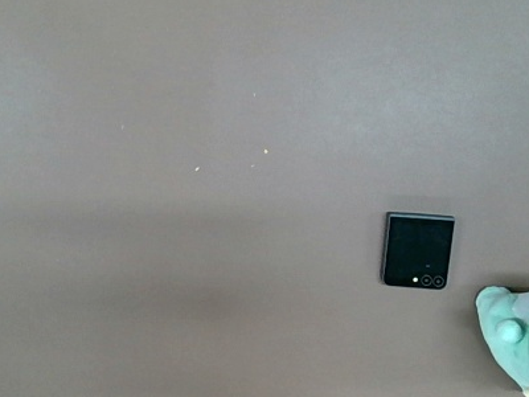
Input: The black phone — how wide is it in reality? Tell me briefly.
Output: The width of the black phone is 7.2 centimeters.
